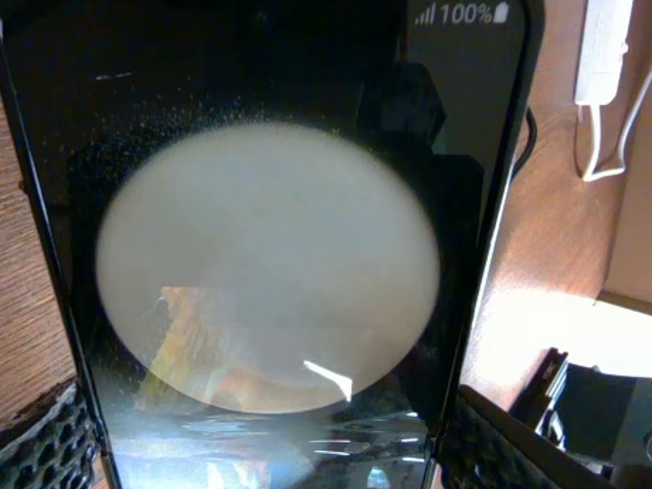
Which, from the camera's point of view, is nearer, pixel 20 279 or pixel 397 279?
pixel 397 279

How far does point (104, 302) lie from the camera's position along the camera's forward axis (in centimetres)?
7.6

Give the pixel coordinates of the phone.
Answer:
(271, 272)

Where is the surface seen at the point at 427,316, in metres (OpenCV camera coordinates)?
(0.017, 0.013, 0.082)

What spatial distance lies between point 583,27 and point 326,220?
48.9 centimetres

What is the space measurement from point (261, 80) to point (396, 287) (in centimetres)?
3.9

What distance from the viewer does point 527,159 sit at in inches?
16.02

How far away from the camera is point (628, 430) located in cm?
55.2

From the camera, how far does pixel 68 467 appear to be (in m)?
0.077

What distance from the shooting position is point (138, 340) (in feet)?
0.260

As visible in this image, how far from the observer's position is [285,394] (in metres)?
0.087

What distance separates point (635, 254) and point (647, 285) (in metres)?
0.061

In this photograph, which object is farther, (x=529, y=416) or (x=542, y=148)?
(x=529, y=416)

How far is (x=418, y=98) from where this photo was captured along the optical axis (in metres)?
0.067

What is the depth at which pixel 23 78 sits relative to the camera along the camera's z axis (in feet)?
0.198

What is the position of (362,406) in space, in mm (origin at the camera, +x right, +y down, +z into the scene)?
(7, 31, 90)

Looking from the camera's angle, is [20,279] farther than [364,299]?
Yes
